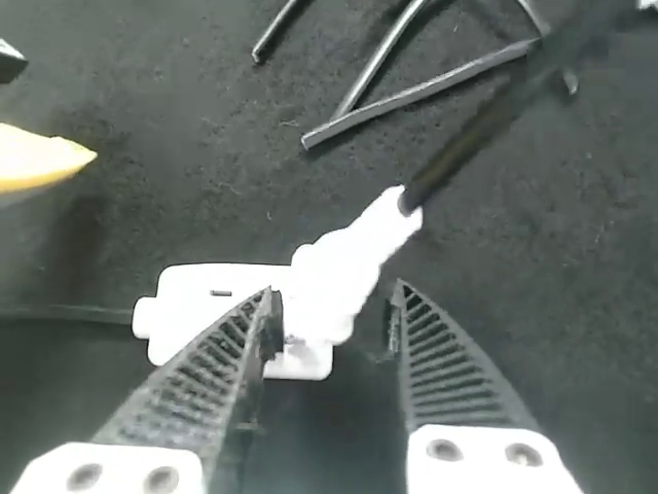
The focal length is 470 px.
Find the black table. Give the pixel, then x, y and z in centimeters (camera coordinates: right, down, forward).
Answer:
(155, 124), at (-5.9, -4.1, 16.5)

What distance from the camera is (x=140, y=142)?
0.536ft

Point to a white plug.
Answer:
[345, 257]

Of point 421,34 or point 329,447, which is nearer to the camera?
point 329,447

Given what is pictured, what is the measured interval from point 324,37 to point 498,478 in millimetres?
153

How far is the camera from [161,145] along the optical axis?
163 mm

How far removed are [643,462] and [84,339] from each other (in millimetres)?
166

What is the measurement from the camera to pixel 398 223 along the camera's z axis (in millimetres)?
117

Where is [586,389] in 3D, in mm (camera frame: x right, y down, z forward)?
(76, 43, 135)

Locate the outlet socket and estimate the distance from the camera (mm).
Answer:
[196,305], 136 mm

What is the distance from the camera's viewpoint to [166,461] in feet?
0.24

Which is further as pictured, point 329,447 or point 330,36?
point 330,36

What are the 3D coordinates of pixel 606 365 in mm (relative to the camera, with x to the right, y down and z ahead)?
(83, 37, 137)

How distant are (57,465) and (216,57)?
143 millimetres

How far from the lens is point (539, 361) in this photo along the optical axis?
0.453 feet

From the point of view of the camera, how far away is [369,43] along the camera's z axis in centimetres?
17.2

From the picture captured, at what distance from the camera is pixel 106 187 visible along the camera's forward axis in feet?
0.52

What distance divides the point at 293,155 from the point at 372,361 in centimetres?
7.3

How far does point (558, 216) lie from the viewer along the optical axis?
0.494ft

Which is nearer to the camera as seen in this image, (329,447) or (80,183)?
(329,447)
